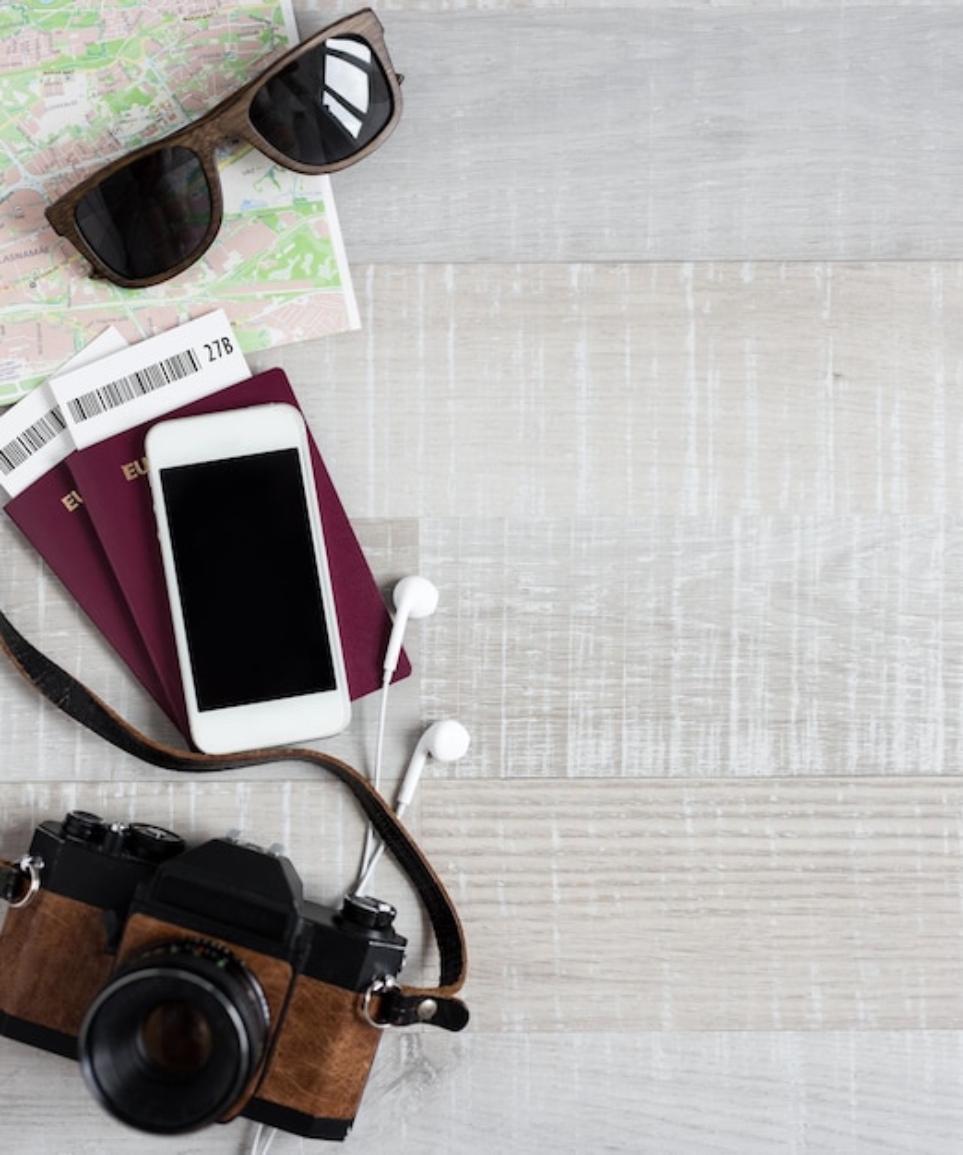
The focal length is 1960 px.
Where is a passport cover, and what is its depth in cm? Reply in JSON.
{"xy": [142, 550], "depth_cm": 71.5}
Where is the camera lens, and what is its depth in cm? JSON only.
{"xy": [174, 1037], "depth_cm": 66.8}
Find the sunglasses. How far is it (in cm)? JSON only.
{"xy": [268, 117], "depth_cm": 69.8}
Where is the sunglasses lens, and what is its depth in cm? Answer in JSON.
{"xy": [325, 102], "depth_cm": 70.2}
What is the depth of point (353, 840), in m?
0.723
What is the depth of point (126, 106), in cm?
71.2
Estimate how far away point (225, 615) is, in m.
0.711
